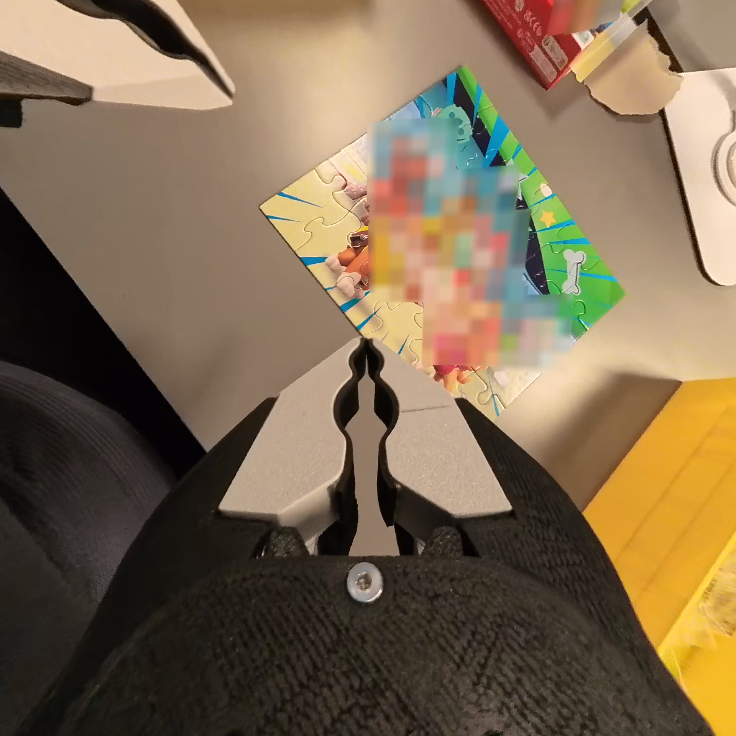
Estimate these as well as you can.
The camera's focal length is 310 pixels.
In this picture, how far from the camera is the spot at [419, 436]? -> 82 millimetres
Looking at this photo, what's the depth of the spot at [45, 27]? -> 88 millimetres
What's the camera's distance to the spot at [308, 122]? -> 257 millimetres
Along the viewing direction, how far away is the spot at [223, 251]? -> 242 millimetres
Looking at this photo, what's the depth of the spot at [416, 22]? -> 277 millimetres
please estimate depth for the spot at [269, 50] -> 254 millimetres
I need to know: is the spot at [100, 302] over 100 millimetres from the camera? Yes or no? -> yes
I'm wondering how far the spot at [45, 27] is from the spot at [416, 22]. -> 315 millimetres
